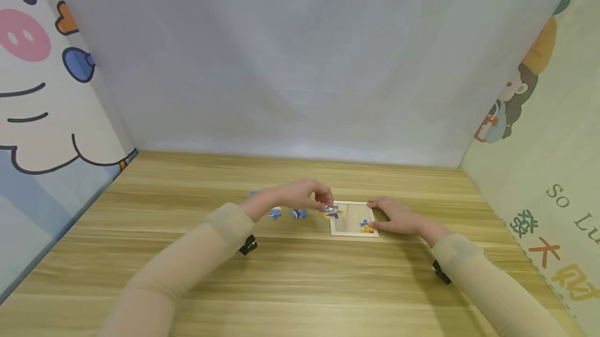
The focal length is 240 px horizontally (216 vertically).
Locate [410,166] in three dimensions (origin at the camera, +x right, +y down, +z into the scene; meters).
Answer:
(0.331, -0.010, 0.744)

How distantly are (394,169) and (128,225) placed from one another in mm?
708

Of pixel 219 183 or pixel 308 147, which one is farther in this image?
pixel 308 147

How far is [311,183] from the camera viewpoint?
0.467 metres

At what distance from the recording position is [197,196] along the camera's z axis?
61.2 centimetres

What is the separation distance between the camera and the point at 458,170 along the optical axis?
2.454ft

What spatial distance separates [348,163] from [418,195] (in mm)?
223

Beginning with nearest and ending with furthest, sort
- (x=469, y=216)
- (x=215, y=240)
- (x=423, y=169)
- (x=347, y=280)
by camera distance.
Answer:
(x=215, y=240) < (x=347, y=280) < (x=469, y=216) < (x=423, y=169)

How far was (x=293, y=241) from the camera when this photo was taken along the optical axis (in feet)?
1.706

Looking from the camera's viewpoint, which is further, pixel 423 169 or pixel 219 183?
pixel 423 169

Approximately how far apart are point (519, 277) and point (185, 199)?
761 millimetres

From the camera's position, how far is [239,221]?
363mm

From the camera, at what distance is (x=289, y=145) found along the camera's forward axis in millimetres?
717

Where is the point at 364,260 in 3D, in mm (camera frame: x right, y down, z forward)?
(124, 210, 494)

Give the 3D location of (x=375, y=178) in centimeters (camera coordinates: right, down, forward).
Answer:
(21.2, 3.0, 70.9)

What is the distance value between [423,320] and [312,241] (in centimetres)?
24.9

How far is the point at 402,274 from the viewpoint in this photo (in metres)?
0.479

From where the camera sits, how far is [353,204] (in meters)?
0.619

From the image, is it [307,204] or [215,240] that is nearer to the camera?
[215,240]

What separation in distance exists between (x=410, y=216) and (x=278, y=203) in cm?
28.0

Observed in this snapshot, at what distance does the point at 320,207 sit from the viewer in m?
0.484

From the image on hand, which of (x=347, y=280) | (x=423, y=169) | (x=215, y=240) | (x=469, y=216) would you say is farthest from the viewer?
(x=423, y=169)

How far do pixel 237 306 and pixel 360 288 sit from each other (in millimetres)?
224
